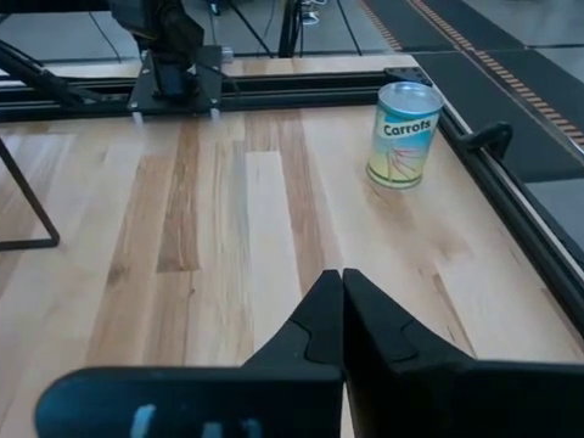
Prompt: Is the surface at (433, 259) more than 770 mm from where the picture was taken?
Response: no

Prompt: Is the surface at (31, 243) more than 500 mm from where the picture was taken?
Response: no

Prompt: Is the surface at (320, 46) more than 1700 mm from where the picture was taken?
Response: yes

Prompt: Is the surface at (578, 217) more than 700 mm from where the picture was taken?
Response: yes

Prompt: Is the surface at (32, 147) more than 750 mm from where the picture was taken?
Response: no

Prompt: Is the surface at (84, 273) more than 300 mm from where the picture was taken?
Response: yes

